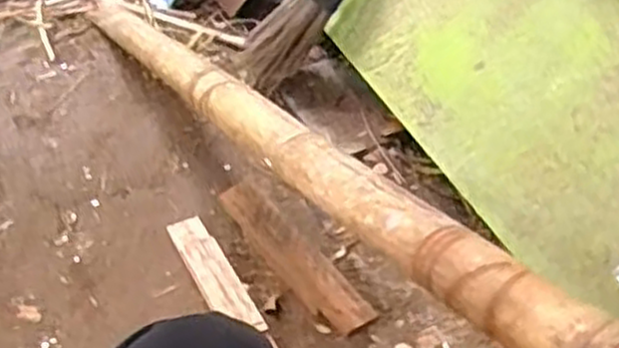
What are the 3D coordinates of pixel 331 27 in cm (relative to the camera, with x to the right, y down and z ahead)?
(3.6, -26.2, 145.0)

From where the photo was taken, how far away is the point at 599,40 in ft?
3.66

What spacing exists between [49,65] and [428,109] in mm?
723

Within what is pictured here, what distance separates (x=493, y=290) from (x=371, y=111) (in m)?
0.77

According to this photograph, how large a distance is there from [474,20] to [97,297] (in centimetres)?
70.8

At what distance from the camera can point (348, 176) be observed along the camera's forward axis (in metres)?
0.86

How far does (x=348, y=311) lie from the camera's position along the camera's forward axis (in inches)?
43.03

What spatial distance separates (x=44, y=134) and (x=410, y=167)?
64.9cm

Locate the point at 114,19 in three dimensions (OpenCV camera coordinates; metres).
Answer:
(-0.382, -0.301, 1.532)

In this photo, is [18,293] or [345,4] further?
[345,4]

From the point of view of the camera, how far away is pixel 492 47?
1241 millimetres

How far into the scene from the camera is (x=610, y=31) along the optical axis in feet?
3.64

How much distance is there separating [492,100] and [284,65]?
1.380 ft

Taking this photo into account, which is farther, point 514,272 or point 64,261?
point 64,261

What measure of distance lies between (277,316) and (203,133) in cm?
38.9

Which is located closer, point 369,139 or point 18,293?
point 18,293

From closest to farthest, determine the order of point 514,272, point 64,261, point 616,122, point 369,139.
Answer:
point 514,272 → point 616,122 → point 64,261 → point 369,139

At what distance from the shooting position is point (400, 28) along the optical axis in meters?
1.36

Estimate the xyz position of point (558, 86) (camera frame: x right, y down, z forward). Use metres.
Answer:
(0.335, -0.119, 1.135)

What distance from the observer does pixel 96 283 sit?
112.6 centimetres

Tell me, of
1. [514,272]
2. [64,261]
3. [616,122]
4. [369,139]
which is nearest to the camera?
[514,272]

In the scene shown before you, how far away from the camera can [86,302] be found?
1111 millimetres

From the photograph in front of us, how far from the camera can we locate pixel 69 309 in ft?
3.63
